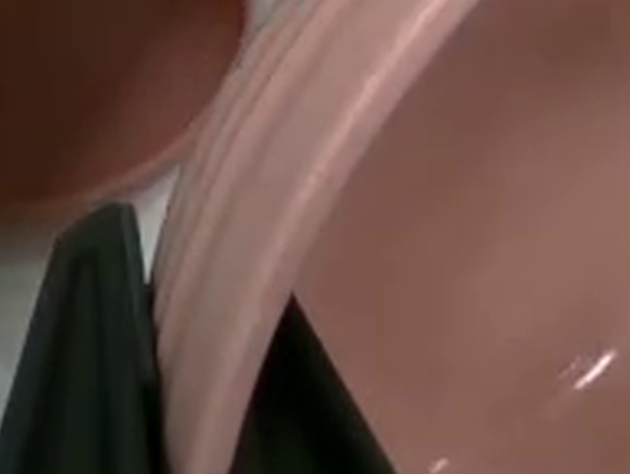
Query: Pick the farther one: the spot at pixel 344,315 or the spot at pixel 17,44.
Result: the spot at pixel 17,44
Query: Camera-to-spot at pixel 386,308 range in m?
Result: 0.161 m
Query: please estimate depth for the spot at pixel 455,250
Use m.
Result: 0.166 m
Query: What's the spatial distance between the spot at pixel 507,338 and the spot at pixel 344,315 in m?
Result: 0.034 m
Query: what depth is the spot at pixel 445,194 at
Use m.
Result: 0.162 m
